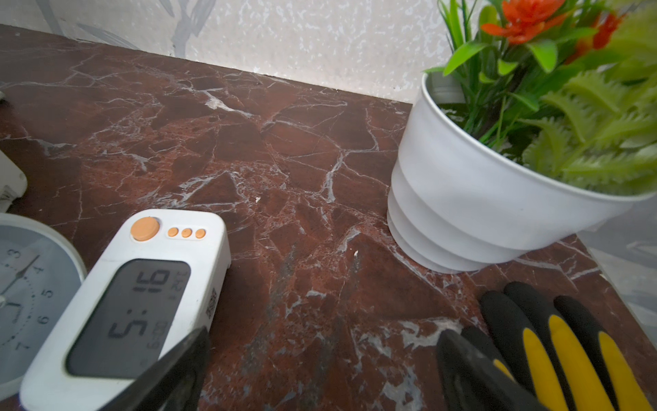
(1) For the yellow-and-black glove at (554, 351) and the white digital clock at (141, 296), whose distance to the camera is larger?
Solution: The yellow-and-black glove, by depth.
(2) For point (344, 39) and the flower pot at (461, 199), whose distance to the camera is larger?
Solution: Point (344, 39), by depth.
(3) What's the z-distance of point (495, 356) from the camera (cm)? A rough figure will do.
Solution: The camera is 15 centimeters from point (495, 356).
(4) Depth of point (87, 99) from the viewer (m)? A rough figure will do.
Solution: Depth: 0.27 meters.
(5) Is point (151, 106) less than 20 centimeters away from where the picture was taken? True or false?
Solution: false
